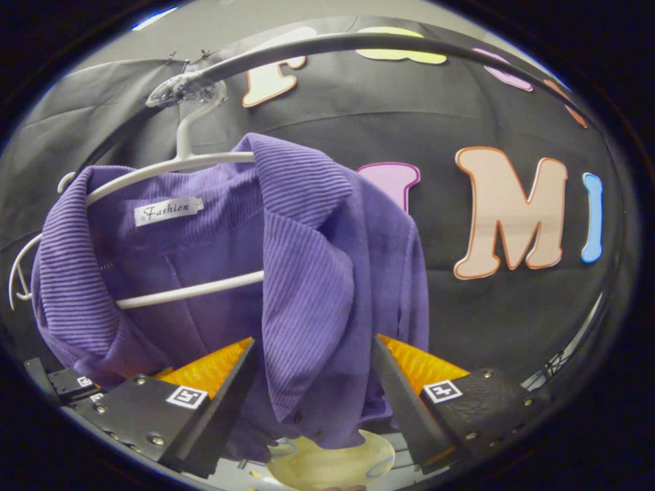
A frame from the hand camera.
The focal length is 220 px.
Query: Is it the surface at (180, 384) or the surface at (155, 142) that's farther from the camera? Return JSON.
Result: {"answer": "surface at (155, 142)"}
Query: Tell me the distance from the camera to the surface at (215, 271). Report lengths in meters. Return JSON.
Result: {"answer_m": 0.141}
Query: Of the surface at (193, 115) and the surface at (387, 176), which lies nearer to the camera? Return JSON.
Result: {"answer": "surface at (193, 115)"}
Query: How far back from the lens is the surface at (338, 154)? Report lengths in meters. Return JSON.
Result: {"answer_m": 0.417}
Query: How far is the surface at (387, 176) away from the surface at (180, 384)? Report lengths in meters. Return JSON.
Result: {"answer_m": 0.440}
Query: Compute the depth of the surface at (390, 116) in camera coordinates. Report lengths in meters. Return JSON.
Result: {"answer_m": 0.362}
